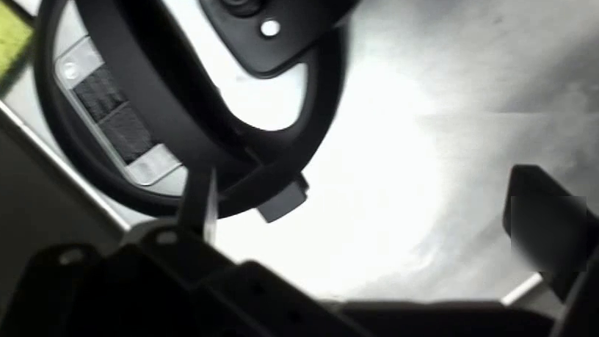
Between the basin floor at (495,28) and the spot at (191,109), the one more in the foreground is the spot at (191,109).
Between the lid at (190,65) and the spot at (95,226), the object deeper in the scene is the spot at (95,226).
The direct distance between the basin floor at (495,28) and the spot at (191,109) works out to 21.0 centimetres.
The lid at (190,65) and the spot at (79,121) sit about 9.4 centimetres from each other.
